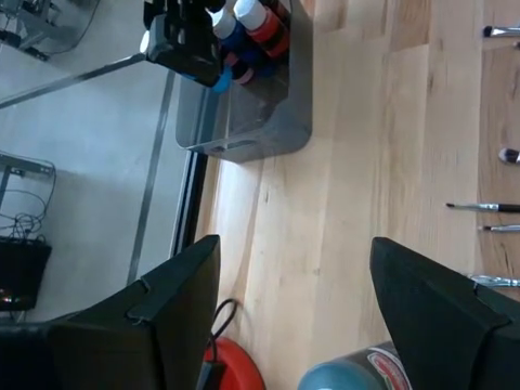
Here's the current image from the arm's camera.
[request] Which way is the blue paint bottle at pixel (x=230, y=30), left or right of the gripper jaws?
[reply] Left
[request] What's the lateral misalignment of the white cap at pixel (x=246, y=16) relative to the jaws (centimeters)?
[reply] Left 2.9 centimeters
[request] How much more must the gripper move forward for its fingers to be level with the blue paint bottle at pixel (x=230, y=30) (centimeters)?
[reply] ~32.0 centimeters
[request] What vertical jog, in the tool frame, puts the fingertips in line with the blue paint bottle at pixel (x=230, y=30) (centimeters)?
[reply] Up 9.7 centimeters
